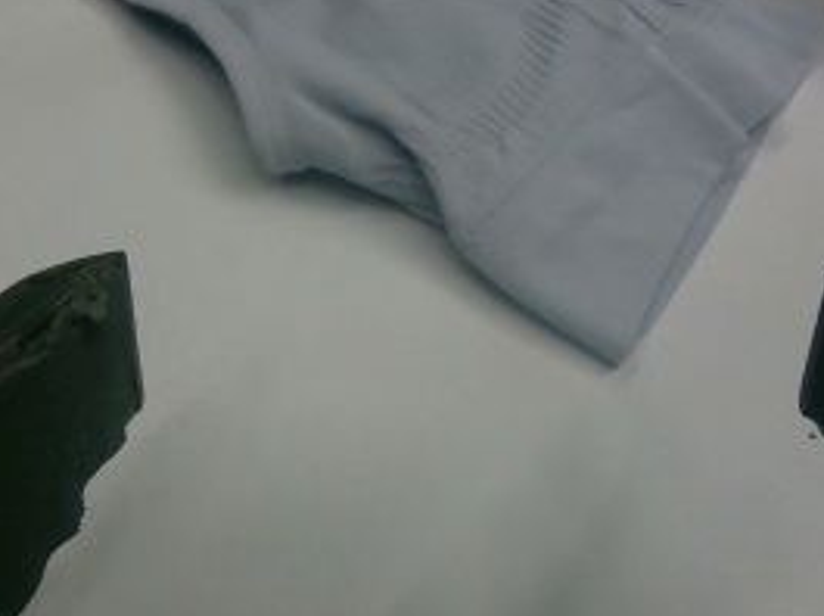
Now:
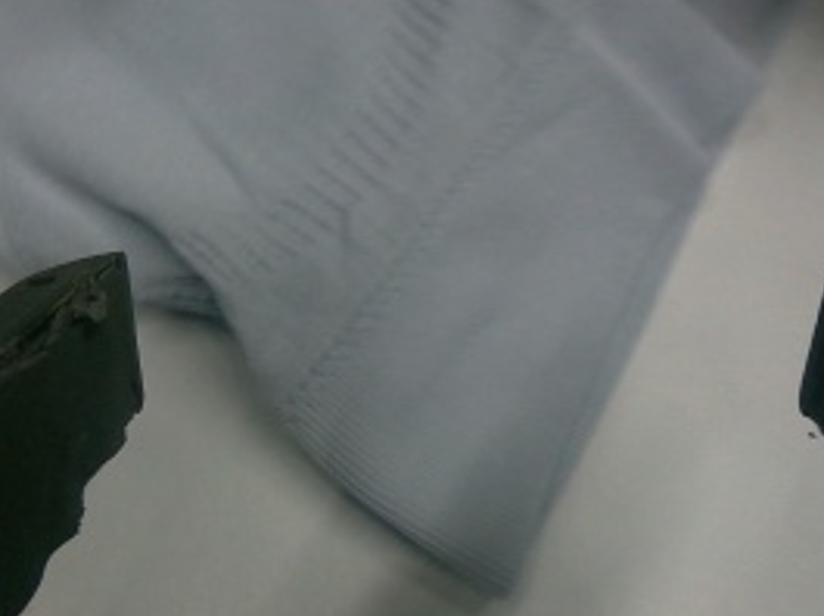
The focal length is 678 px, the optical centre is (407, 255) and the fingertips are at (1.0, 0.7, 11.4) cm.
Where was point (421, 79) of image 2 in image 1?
[543, 70]
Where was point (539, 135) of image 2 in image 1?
[625, 108]
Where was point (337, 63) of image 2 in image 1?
[488, 58]
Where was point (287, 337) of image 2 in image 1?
[468, 195]
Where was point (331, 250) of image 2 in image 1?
[493, 154]
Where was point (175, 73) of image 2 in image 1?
[383, 60]
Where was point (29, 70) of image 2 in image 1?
[297, 50]
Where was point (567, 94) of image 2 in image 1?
[644, 86]
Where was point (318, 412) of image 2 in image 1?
[490, 240]
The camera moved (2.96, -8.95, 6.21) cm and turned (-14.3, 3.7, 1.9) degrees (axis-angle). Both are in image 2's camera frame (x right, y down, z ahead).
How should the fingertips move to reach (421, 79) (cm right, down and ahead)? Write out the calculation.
Match in image 1: (543, 70)
Lens distortion: small
Without the rotation = (543, 70) rotated by (14.3, -3.7, -1.9) degrees = (500, -131)
Parallax in y = -131 − 79 = -210 px
Pixels from centre = -131 − 255 = -386 px
Depth = (focal length × move down − pixels from centre × move ahead) ÷ parallax = (678 × (-8.95) − (-386) × 6.21) ÷ (-210) = (-6068.1 − (-2397.06)) ÷ (-210) = -3671.04 ÷ (-210) = 17.5 cm
Right of the camera = (x − centre x) × depth ÷ focal length = (421 − 407) × 17.5 ÷ 678 = 0.4 cm
Down from the camera = (y − centre y) × depth ÷ focal length = (79 − 255) × 17.5 ÷ 678 = -4.5 cm
From the fingertips = (right, down, depth) − fingertips = (0.4, -4.5, 17.5) − (1.0, 0.7, 11.4) = (-0.6, -5.2, 6.1) cm
Between the fingers? no
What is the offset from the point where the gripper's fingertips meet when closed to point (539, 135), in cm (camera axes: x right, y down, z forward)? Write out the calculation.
Match in image 1: (625, 108)
Lens distortion: small
Without the rotation = (625, 108) rotated by (14.3, -3.7, -1.9) degrees = (587, -86)
Parallax in y = -86 − 135 = -221 px
Pixels from centre = -86 − 255 = -341 px
Depth = (focal length × move down − pixels from centre × move ahead) ÷ parallax = (678 × (-8.95) − (-341) × 6.21) ÷ (-221) = (-6068.1 − (-2117.61)) ÷ (-221) = -3950.49 ÷ (-221) = 17.9 cm
Right of the camera = (x − centre x) × depth ÷ focal length = (539 − 407) × 17.9 ÷ 678 = 3.5 cm
Down from the camera = (y − centre y) × depth ÷ focal length = (135 − 255) × 17.9 ÷ 678 = -3.2 cm
From the fingertips = (right, down, depth) − fingertips = (3.5, -3.2, 17.9) − (1.0, 0.7, 11.4) = (2.5, -3.9, 6.5) cm
Between the fingers? no
